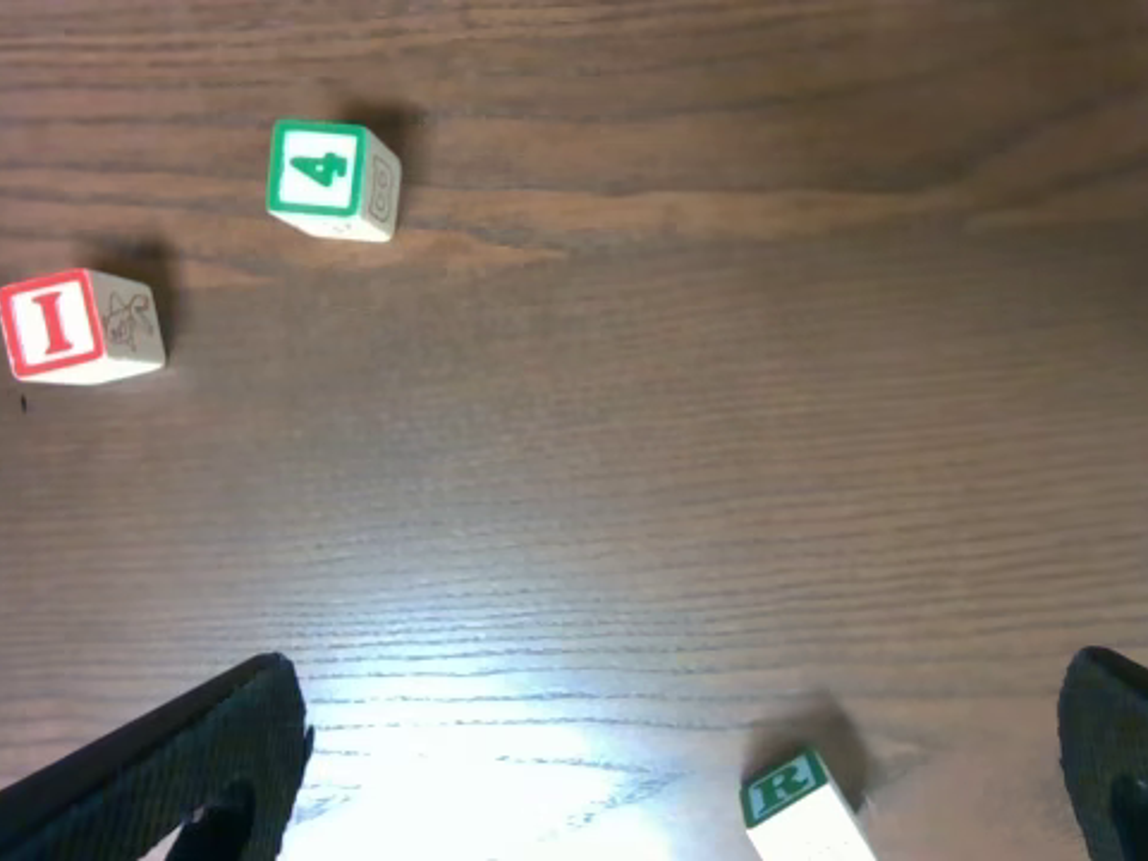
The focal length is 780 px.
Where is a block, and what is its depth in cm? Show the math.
Position in the image: (333, 171)
Edge pixels: (269, 175), (397, 186)
Apparent span = √((397 - 269)² + (186 - 175)²) = 128 px
Real span ≈ 3.9 cm
Depth = focal length · real span / apparent span = 780 · 3.9 / 128 = 23.8 cm
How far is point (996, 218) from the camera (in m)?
0.267
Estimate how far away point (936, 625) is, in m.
0.266
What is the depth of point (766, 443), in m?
0.267
